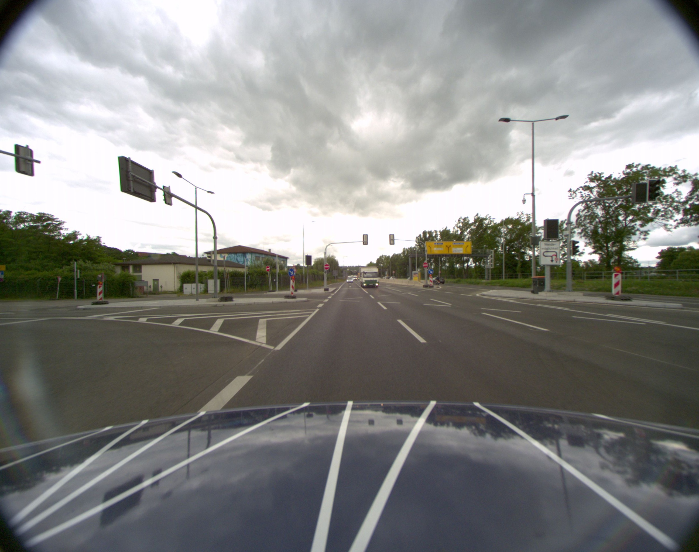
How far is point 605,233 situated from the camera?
31.5 metres

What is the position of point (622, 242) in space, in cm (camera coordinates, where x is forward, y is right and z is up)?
(3055, 3373, 454)

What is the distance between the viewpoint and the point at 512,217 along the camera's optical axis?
53.2 meters

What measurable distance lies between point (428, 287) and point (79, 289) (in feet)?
132

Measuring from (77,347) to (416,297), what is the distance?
1646 centimetres

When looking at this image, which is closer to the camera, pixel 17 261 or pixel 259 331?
pixel 259 331

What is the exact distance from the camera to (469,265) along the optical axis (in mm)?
72102

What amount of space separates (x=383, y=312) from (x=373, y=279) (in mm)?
25061

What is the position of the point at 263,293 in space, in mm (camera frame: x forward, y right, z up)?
(28202, -9994, -1732)

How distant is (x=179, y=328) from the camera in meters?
8.79

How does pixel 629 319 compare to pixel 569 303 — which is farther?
pixel 569 303

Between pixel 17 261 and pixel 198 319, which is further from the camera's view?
pixel 17 261

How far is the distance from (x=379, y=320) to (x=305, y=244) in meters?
35.4

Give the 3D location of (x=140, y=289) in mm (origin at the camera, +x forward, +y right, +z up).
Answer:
(40183, -34412, -1745)

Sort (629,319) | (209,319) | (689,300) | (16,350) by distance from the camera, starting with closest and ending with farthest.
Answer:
1. (16,350)
2. (629,319)
3. (209,319)
4. (689,300)

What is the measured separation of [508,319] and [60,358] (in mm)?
12584

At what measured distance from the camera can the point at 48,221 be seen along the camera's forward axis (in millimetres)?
36567

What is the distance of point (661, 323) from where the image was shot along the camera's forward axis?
23.8ft

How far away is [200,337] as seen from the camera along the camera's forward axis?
291 inches

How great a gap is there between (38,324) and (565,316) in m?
20.9

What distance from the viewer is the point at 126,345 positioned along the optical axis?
6.63m

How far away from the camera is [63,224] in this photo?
38.0 metres

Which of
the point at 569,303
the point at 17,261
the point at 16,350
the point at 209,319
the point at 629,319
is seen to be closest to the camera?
the point at 16,350
